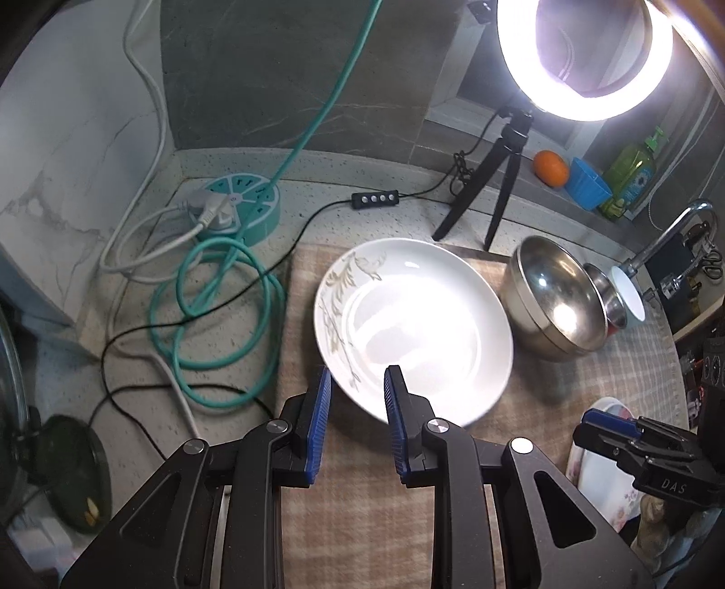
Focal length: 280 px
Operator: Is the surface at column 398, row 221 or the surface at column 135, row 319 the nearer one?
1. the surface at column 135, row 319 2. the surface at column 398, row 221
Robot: 1.
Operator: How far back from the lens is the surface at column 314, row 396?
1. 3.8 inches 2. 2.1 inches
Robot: 1.
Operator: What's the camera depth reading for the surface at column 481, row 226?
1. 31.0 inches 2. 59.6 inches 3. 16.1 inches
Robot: 3.
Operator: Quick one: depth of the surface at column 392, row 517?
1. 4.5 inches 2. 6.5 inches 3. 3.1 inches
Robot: 2.
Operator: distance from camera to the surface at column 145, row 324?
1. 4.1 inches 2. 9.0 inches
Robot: 2.
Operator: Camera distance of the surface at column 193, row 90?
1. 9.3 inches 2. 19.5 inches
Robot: 1.
